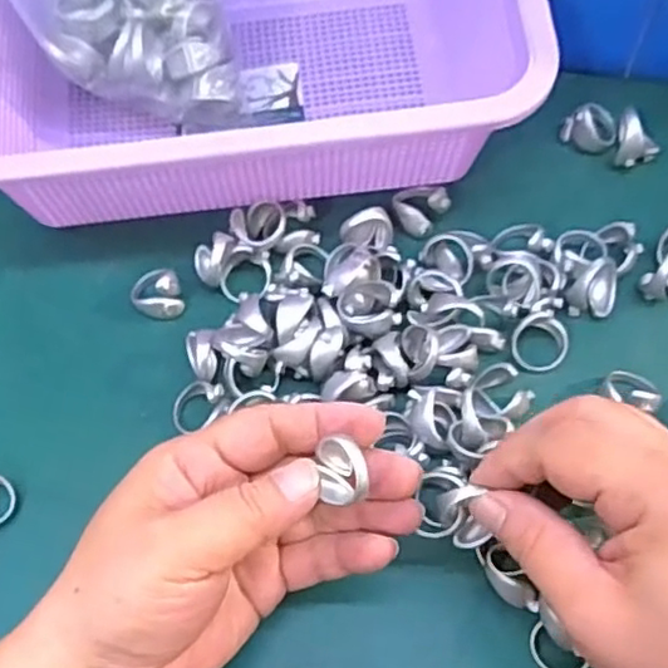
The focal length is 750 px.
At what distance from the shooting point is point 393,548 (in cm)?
24.6

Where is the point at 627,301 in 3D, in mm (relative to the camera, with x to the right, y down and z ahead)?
(135, -11, 362)

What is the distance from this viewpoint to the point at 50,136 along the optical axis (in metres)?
0.412

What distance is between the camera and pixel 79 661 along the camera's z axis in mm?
216

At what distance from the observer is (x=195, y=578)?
216 mm

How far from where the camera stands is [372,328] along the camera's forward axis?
33.5cm

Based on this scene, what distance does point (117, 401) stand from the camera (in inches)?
13.52

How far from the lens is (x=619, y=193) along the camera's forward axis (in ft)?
1.288

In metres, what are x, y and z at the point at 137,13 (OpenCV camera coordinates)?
(-0.097, -0.151, 0.402)

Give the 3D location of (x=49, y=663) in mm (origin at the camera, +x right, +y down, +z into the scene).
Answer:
(-89, 103, 216)

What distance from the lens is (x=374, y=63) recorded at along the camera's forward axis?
43.9cm

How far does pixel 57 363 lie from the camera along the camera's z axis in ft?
1.156

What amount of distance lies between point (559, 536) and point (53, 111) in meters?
0.337
